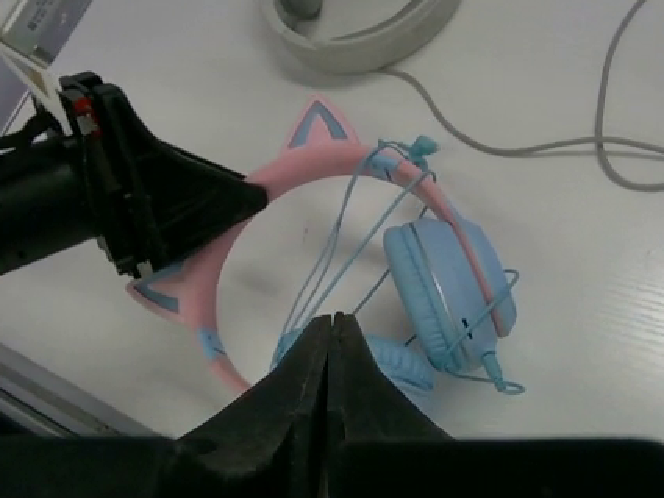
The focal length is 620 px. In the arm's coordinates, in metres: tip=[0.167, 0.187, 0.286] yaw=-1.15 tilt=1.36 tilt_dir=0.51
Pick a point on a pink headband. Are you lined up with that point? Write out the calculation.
Pink headband: pixel (324, 149)
Where the gripper would land if it went straight down: (515, 470)
Offset right in the image ≈ -0.076 m
Offset up in the image ≈ 0.178 m
Image right, in the arm's axes = (cos(yaw), sin(yaw)) = (cos(-1.15), sin(-1.15)) = (0.408, -0.913)
Image up, in the arm's axes = (-sin(yaw), cos(yaw)) = (0.913, 0.408)
Move = offset right * image right + offset up * image up = -0.076 * (0.408, -0.913) + 0.178 * (0.913, 0.408) = (0.132, 0.142) m
Goal = tip + move = (0.167, 0.187) + (0.132, 0.142) = (0.299, 0.329) m
Length of the move = sqrt(0.132^2 + 0.142^2) = 0.194 m
Lined up (within 0.02 m)? 0.194 >= 0.02, so no
